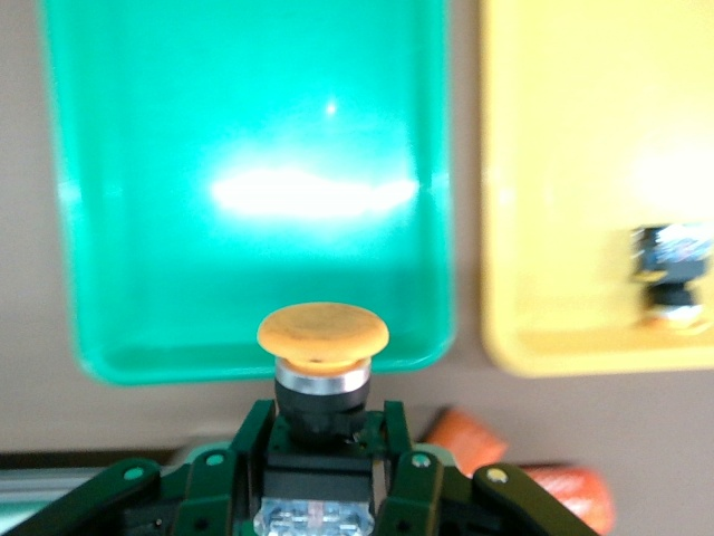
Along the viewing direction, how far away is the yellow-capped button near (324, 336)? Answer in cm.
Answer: 13 centimeters
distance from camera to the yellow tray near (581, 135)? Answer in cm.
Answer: 31 centimeters
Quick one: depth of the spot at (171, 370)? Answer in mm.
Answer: 292 millimeters
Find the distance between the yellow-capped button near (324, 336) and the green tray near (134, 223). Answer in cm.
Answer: 23 centimeters
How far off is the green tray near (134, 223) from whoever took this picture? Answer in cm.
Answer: 30 centimeters
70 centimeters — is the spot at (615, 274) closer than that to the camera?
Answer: yes
